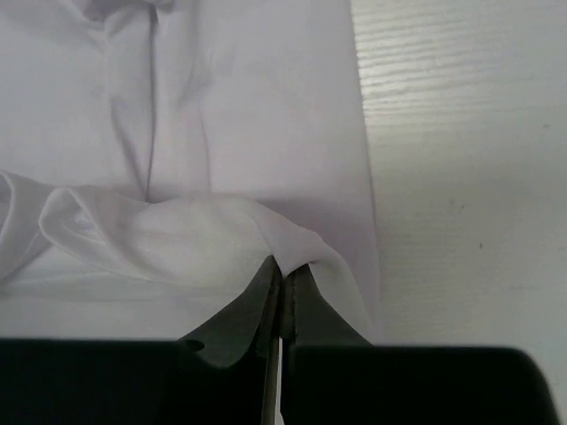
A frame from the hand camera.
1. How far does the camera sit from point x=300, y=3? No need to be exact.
9 in
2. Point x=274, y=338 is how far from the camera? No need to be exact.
3 in
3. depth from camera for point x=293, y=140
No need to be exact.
9 in
